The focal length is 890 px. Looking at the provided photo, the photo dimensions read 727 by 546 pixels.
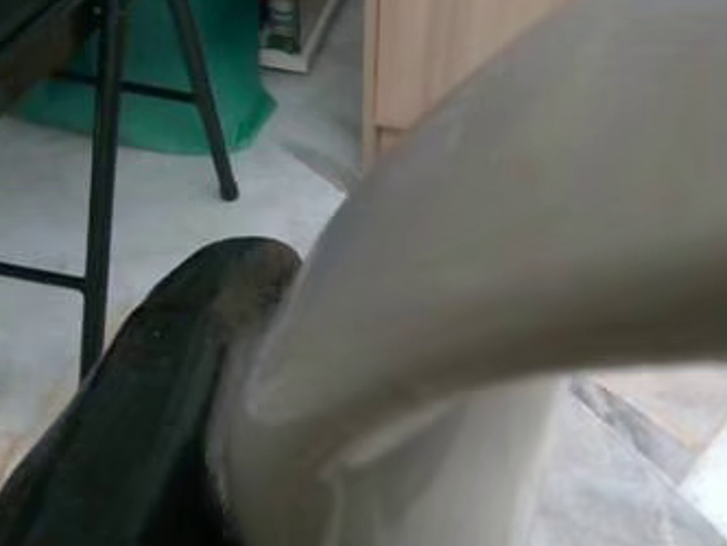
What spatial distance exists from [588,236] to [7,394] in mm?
940

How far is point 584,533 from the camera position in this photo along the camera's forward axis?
812mm

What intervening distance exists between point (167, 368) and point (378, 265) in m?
0.017

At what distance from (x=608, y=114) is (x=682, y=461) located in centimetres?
89.1

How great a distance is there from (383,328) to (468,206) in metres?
0.011

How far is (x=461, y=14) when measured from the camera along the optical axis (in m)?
0.986

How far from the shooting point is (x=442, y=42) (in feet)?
3.328

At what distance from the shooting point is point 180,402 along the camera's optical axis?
64mm

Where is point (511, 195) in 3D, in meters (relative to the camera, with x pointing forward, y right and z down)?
(0.059, 0.010, -0.005)

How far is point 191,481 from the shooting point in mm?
61

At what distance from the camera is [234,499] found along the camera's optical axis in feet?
0.211

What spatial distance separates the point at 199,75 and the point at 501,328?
0.921 m

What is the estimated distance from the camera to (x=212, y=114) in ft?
3.242

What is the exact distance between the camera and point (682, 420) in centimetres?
90.3

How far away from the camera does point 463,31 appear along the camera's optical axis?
3.281 feet

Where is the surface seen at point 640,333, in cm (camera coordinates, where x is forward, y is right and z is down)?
(5.6, 1.8, 0.4)

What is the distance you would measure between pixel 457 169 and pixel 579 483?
0.839 meters

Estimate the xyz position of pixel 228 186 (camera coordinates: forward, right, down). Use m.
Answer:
(1.099, -0.163, -0.106)
